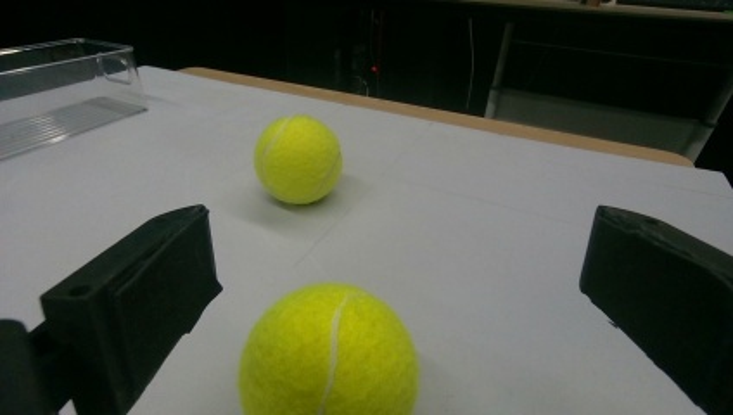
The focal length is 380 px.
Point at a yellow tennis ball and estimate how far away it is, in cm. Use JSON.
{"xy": [329, 360], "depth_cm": 11.4}
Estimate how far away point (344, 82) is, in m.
1.78
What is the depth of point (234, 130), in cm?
41.2
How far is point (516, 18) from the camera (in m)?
1.36
